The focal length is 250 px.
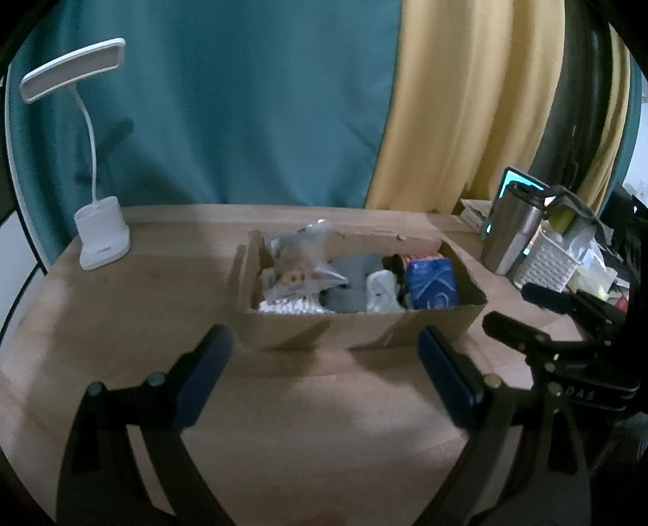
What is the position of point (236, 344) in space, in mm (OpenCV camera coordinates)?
(-85, 86, 234)

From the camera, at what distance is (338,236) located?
0.294 metres

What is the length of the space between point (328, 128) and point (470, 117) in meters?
0.297

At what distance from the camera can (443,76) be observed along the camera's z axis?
0.987 feet

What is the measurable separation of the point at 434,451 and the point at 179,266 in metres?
0.377

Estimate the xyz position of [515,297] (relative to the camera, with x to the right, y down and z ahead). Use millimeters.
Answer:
(337, 64, 332)

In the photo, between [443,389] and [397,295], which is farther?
[397,295]

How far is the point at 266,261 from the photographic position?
29.8 cm

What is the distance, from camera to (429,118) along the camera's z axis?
0.365m

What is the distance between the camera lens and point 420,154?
0.421 m

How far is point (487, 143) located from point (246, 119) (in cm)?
54.7

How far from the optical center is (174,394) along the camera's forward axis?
6.1cm

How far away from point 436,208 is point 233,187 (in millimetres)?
448

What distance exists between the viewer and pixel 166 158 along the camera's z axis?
35.7cm

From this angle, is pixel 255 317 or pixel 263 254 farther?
pixel 263 254

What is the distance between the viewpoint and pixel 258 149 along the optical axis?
0.387 m

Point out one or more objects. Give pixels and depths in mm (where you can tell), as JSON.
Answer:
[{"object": "crinkled clear plastic bag", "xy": [301, 259]}, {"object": "cardboard box", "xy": [356, 323], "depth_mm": 208}]

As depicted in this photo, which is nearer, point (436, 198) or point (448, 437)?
point (448, 437)
